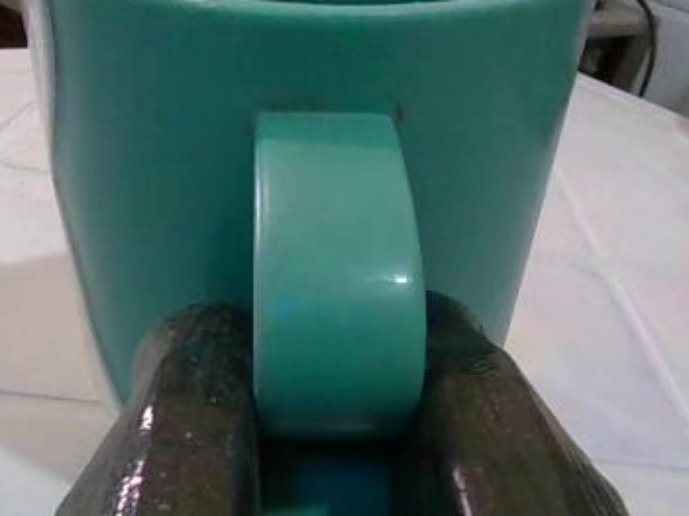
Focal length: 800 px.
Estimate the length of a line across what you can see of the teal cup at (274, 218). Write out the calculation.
Real size ≈ 7.5 cm
Endpoints: (52, 160), (517, 283)
Apparent size = √((517 - 52)² + (283 - 160)²) = 481 px
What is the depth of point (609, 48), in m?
0.771
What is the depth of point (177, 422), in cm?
6.7
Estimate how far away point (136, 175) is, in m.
0.099
